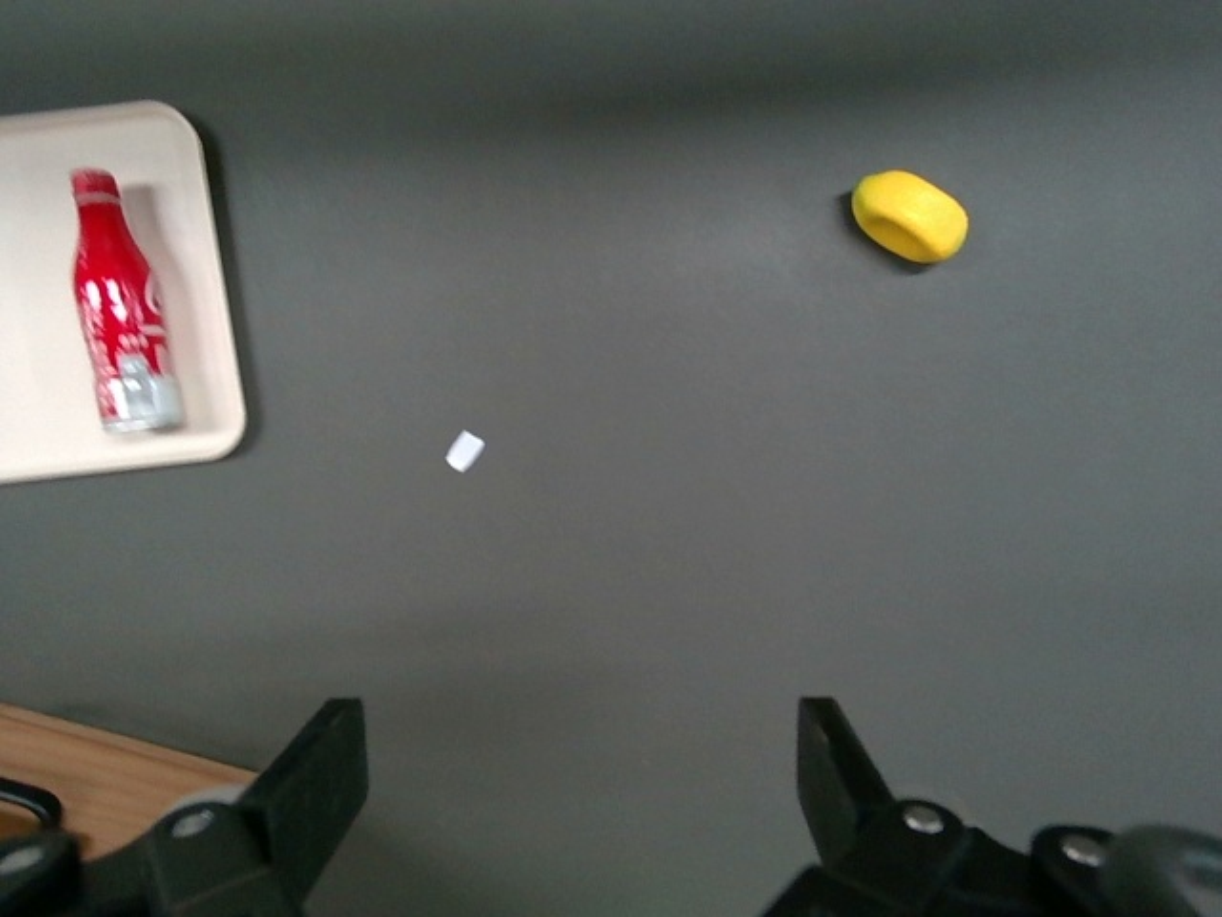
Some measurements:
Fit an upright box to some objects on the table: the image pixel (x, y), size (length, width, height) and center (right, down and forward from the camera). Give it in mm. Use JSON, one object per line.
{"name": "yellow object", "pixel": [904, 213], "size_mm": [85, 49, 46], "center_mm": [217, -176, 539]}

